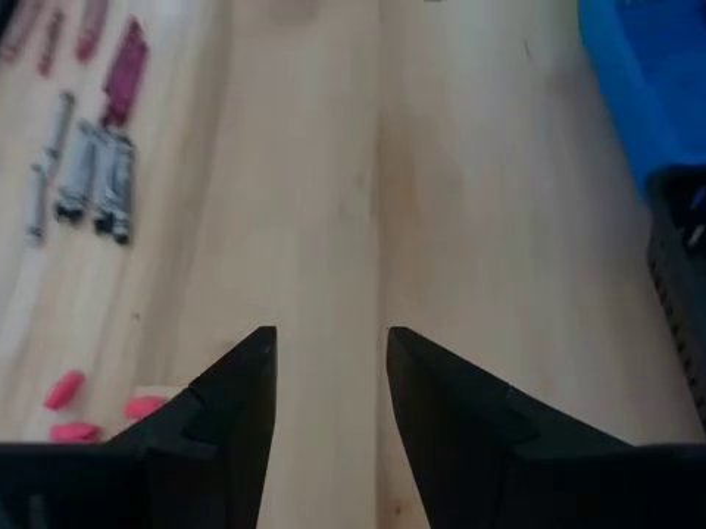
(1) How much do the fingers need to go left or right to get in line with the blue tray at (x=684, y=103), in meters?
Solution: Just about 0.181m right.
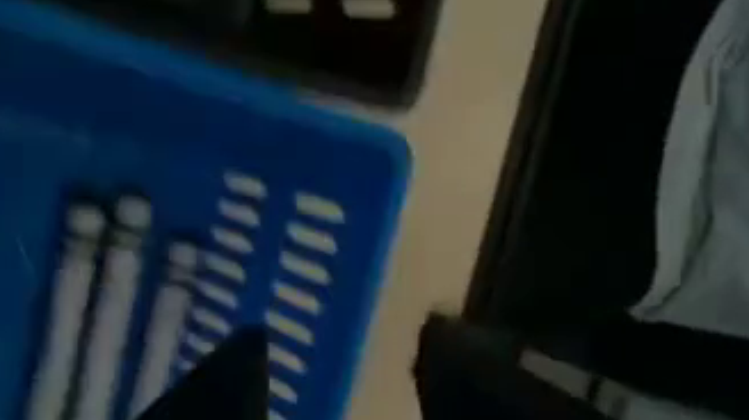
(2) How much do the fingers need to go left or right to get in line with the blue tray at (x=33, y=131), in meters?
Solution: Just about 0.066m left.
